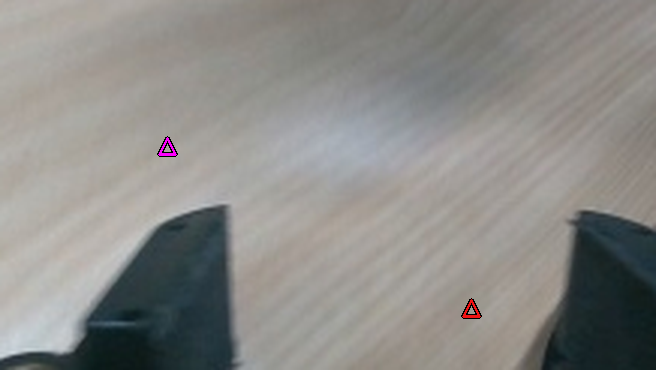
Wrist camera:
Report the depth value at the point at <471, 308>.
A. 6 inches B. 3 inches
A.
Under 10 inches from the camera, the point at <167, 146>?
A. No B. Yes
B.
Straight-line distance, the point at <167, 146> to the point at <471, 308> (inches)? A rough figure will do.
4 inches
